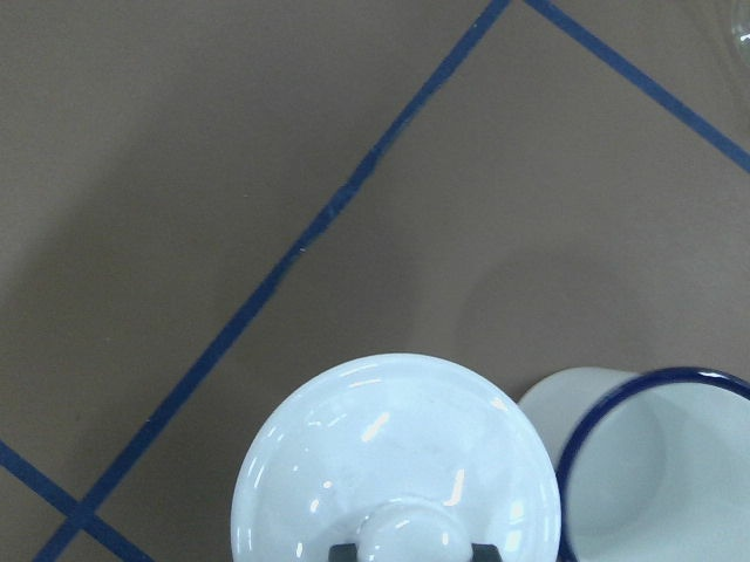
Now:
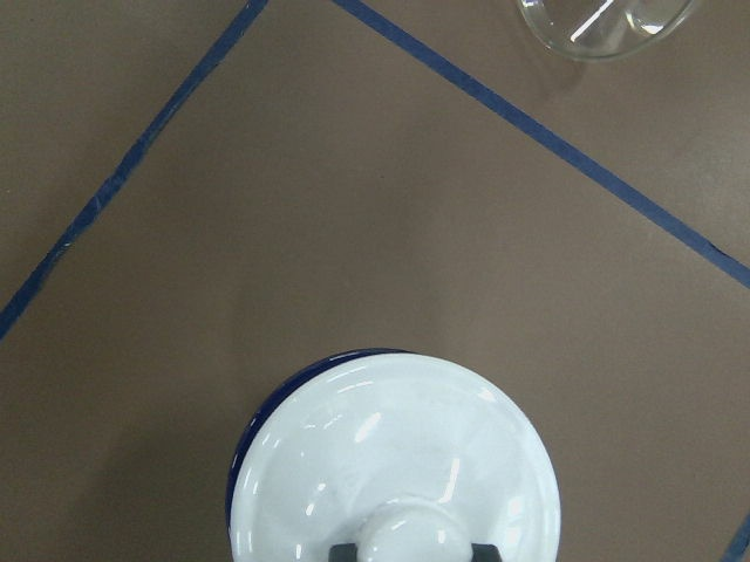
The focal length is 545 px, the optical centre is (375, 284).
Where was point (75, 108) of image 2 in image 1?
[309, 118]
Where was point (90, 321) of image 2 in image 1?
[324, 323]
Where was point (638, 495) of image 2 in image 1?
out of view
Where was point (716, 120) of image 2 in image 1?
out of view
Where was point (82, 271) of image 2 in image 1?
[316, 274]
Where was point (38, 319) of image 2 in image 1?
[274, 318]
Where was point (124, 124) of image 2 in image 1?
[356, 136]
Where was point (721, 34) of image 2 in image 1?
out of view
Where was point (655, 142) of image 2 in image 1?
out of view
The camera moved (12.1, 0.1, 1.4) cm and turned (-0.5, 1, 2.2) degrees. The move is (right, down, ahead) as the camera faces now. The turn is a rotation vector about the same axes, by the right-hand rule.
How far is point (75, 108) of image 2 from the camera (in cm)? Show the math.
In image 1: (309, 118)
Lens distortion: small
Without the rotation = (309, 118) rotated by (0.5, -1, -2.2) degrees = (293, 115)
Disparity in x = 293 - 75 = 218 px
Pixels from centre = 293 - 375 = -82 px
Depth = (focal length × move right - pixels from centre × move ahead) / disparity = (545 × 12.1 - (-82) × 1.4) / 218 = (6594.5 - (-114.8)) / 218 = 6709.3 / 218 = 30.8 cm
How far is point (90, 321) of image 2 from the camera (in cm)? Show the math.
In image 1: (324, 323)
Lens distortion: small
Without the rotation = (324, 323) rotated by (0.5, -1, -2.2) degrees = (316, 320)
Disparity in x = 316 - 90 = 226 px
Pixels from centre = 316 - 375 = -59 px
Depth = (focal length × move right - pixels from centre × move ahead) / disparity = (545 × 12.1 - (-59) × 1.4) / 226 = (6594.5 - (-82.6)) / 226 = 6677.1 / 226 = 29.5 cm
